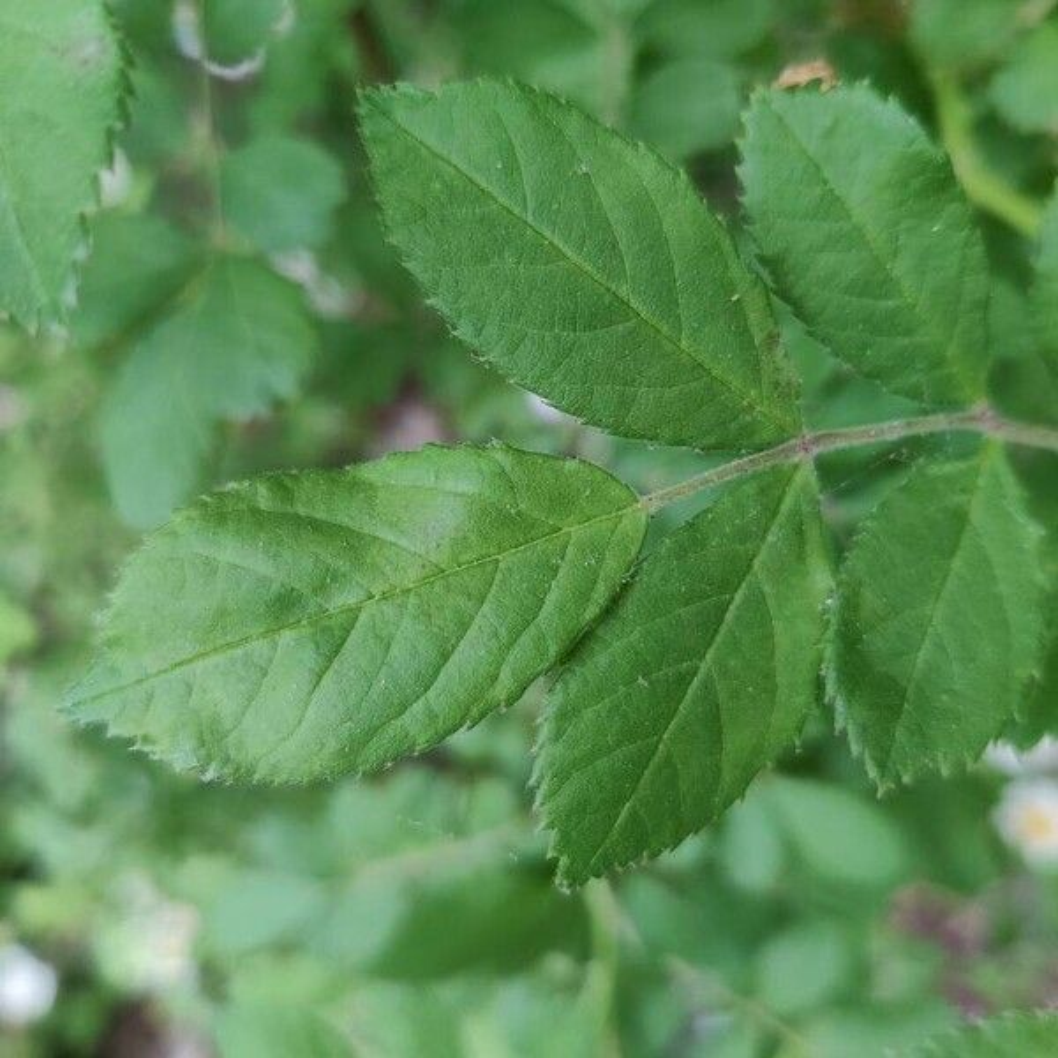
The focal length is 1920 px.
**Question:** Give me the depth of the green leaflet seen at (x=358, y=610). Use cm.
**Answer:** Roughly 13 cm.

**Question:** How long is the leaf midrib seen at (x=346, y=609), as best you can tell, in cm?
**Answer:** It's 4 cm long.

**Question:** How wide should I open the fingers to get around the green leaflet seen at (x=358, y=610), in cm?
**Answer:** Something like 2 cm.

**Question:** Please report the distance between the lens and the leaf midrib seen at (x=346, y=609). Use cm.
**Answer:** Estimated at 13 cm.

